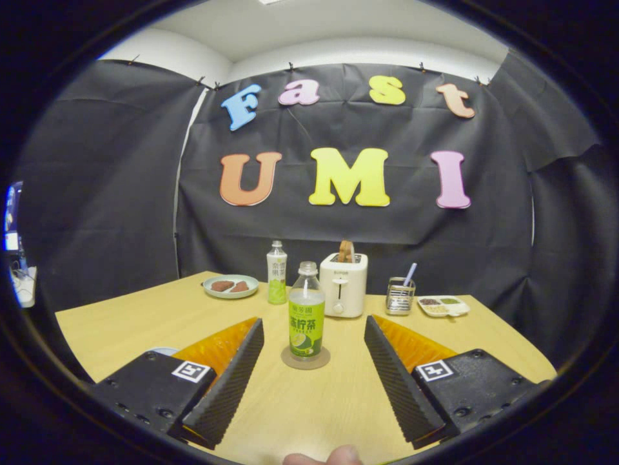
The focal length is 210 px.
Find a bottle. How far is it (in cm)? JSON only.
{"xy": [306, 318], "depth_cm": 29.3}
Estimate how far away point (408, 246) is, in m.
0.73
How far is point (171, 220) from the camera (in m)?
0.90
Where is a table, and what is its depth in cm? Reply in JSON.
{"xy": [155, 323], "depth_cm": 32.6}
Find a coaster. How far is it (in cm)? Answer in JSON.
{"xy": [307, 364], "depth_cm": 29.4}
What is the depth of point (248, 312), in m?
0.50
